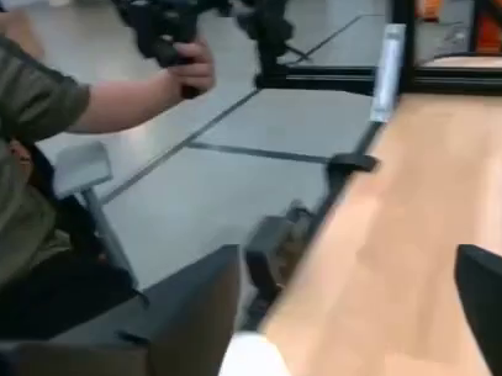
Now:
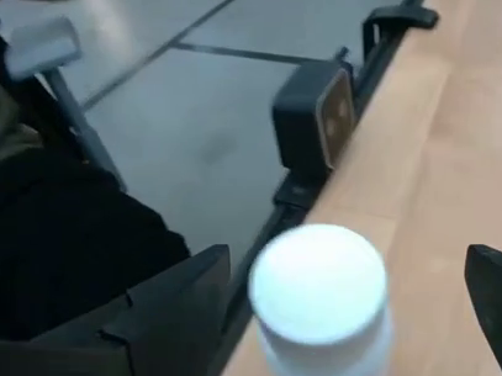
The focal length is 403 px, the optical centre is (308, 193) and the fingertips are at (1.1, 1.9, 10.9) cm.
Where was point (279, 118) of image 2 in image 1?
[248, 256]
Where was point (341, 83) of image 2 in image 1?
[289, 232]
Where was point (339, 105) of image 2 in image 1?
[288, 247]
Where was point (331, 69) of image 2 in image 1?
[281, 224]
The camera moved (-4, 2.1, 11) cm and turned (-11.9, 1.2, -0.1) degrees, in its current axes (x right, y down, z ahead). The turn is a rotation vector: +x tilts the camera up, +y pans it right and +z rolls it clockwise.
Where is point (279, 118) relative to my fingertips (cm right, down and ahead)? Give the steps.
In image 1: (248, 256)
Lens distortion: small
Corrected for the turn = (248, 256) rotated by (11.9, -1.2, 0.1) degrees = (240, 172)
Shift in y = 172 - 118 = 54 px
Pixels from centre = 172 - 193 = -21 px
Depth = (focal length * move down - pixels from centre * move ahead) / shift = (403 * 2.1 - (-21) * 11) / 54 = (846.3 - (-231)) / 54 = 1077.3 / 54 = 19.9 cm
Right of the camera = (x - centre x) * depth / focal length = (279 - 308) * 19.9 / 403 = -1.4 cm
Down from the camera = (y - centre y) * depth / focal length = (118 - 193) * 19.9 / 403 = -3.7 cm
From the fingertips = (right, down, depth) - fingertips = (-1.4, -3.7, 19.9) - (1.1, 1.9, 10.9) = (-2.5, -5.6, 9.0) cm
Between the fingers? no
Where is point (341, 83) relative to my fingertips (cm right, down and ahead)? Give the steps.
In image 1: (289, 232)
Lens distortion: small
Corrected for the turn = (289, 232) rotated by (11.9, -1.2, 0.1) degrees = (280, 148)
Shift in y = 148 - 83 = 65 px
Pixels from centre = 148 - 193 = -45 px
Depth = (focal length * move down - pixels from centre * move ahead) / shift = (403 * 2.1 - (-45) * 11) / 65 = (846.3 - (-495)) / 65 = 1341.3 / 65 = 20.6 cm
Right of the camera = (x - centre x) * depth / focal length = (341 - 308) * 20.6 / 403 = 1.7 cm
Down from the camera = (y - centre y) * depth / focal length = (83 - 193) * 20.6 / 403 = -5.6 cm
From the fingertips = (right, down, depth) - fingertips = (1.7, -5.6, 20.6) - (1.1, 1.9, 10.9) = (0.6, -7.5, 9.7) cm
Between the fingers? no
